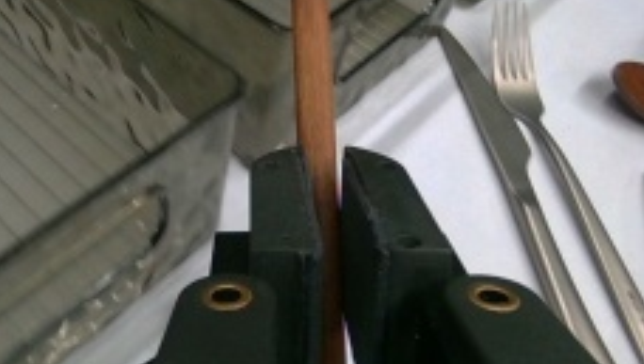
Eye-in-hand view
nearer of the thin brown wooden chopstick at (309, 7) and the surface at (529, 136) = The thin brown wooden chopstick at (309, 7).
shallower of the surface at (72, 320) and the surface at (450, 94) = The surface at (72, 320).
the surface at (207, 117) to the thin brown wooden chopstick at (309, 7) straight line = 6.7 centimetres.
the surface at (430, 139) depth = 28.7 centimetres.
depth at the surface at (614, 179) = 29.6 centimetres.
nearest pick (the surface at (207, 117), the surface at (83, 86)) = The surface at (207, 117).
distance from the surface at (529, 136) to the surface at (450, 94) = 4.2 centimetres.
